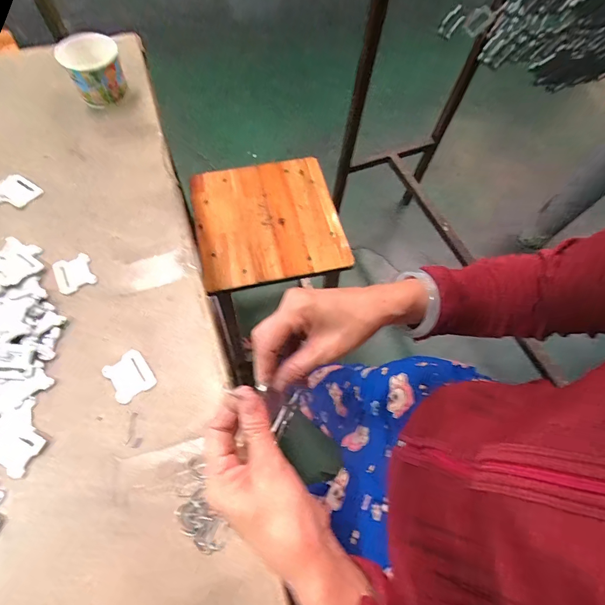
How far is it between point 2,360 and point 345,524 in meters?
0.469

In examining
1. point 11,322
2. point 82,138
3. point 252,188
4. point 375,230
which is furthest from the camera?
point 375,230

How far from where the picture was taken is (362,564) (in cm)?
26.7

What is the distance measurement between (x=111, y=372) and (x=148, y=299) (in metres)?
0.101

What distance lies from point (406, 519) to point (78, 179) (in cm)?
62.8

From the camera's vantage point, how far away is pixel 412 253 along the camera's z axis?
143.3 centimetres

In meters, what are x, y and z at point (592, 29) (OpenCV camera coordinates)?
(0.481, -0.454, 0.600)

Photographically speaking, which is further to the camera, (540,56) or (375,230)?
(375,230)

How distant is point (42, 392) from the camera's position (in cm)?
40.5

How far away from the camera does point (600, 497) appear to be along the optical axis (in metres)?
0.193

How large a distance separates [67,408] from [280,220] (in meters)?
0.495

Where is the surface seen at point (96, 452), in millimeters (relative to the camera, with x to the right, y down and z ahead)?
(-225, 164, 383)

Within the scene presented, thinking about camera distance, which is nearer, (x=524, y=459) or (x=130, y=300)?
(x=524, y=459)

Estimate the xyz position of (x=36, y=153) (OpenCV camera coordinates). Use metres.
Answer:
(-0.424, -0.237, 0.552)

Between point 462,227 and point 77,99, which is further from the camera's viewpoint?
point 462,227

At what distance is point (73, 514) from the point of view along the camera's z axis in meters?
0.356

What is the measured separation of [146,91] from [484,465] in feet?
2.407

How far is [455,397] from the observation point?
43.3 centimetres

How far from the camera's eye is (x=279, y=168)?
782 millimetres

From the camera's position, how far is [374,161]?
4.172 ft

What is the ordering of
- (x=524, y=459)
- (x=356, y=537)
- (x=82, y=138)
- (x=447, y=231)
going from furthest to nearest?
(x=447, y=231) > (x=82, y=138) > (x=356, y=537) > (x=524, y=459)

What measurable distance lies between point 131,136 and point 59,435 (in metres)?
0.459

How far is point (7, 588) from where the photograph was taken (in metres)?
0.329
